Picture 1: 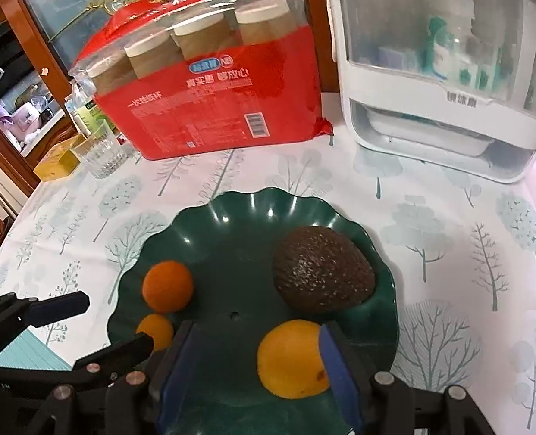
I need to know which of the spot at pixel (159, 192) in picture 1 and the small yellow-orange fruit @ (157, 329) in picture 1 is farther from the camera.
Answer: The spot at pixel (159, 192) in picture 1.
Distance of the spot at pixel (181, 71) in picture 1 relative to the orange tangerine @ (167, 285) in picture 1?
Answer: 8.9 inches.
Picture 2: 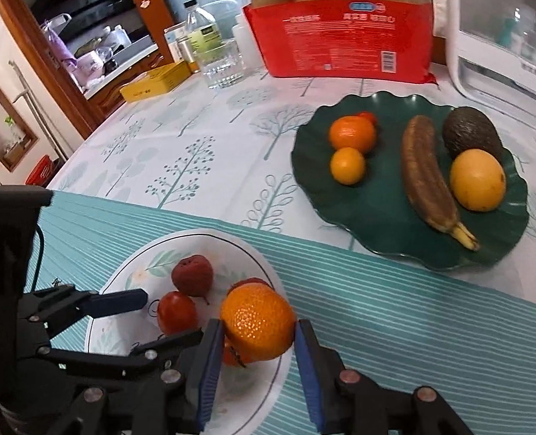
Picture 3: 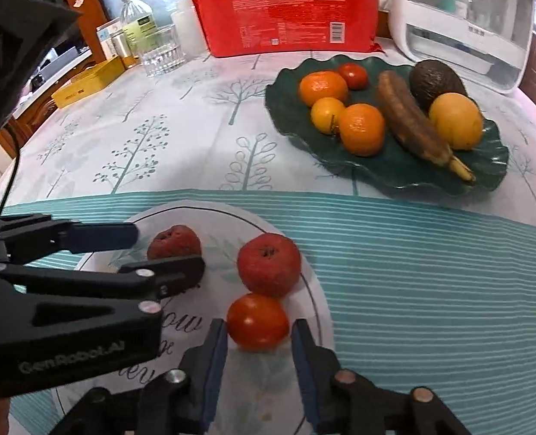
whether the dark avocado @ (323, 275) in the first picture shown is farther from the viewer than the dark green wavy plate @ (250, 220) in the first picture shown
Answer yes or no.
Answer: No.
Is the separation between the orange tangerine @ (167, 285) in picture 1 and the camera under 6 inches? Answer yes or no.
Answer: No.
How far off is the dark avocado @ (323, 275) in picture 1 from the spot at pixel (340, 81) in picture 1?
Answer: 8.2 inches.
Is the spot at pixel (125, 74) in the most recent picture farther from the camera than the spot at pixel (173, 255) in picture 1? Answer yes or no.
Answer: Yes.
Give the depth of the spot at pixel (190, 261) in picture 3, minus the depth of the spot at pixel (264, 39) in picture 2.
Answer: -9.2 inches.
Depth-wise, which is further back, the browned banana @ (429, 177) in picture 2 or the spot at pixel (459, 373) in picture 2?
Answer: The browned banana @ (429, 177) in picture 2.
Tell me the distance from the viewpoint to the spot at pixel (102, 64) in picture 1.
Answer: 9.4 inches.
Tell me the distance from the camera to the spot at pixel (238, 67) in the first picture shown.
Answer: 9.6 inches.
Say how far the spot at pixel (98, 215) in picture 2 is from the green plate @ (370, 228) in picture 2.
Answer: 13.2 inches.
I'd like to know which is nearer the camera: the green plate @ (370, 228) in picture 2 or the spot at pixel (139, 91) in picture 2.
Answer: The green plate @ (370, 228) in picture 2.
